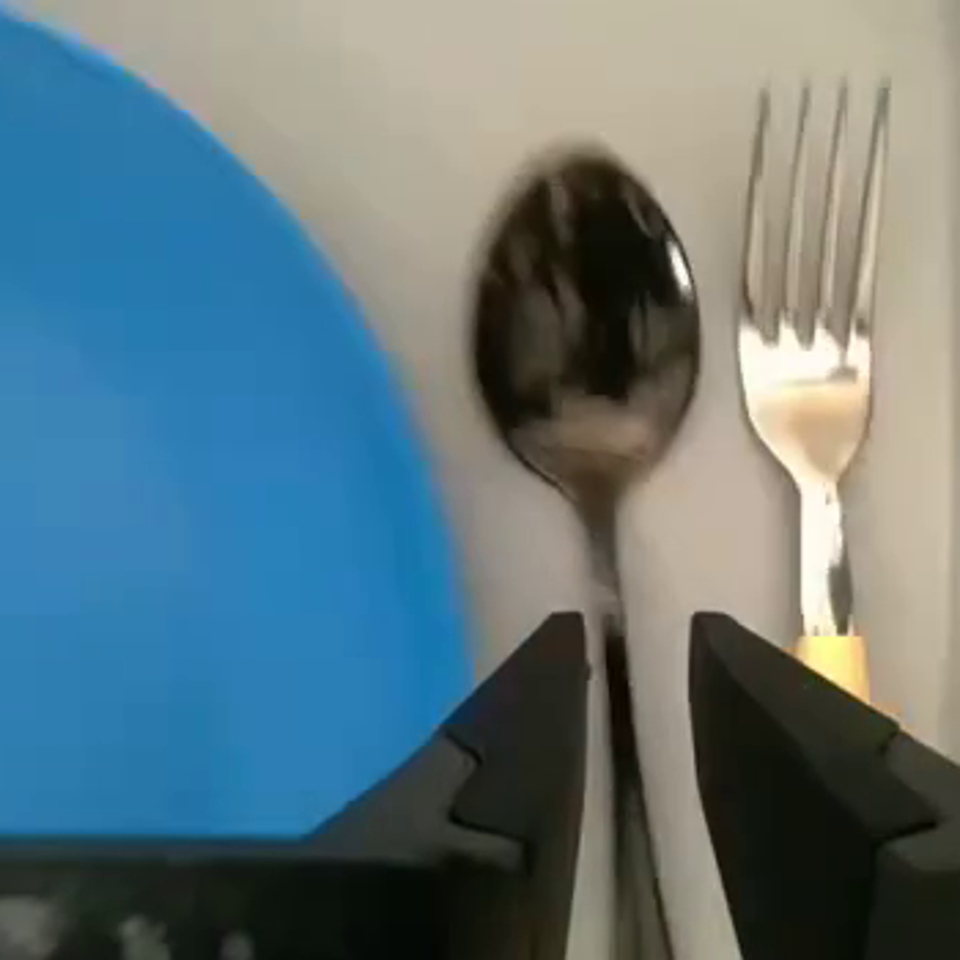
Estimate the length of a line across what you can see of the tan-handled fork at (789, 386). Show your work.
Actual size ≈ 2.4 cm
Edge pixels: (741, 385), (870, 390)
Size in the image = √((870 − 741)² + (390 − 385)²) = 129 px
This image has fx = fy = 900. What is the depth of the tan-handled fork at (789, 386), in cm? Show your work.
Depth = focal length × actual size / size in the image = 900 × 2.4 / 129 = 16.7 cm
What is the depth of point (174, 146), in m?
0.14
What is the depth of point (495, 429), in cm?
15.8
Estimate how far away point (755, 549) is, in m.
0.17
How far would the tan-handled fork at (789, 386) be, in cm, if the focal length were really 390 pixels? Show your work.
Depth = focal length × actual size / size in the image = 390 × 2.4 / 129 = 7.3 cm
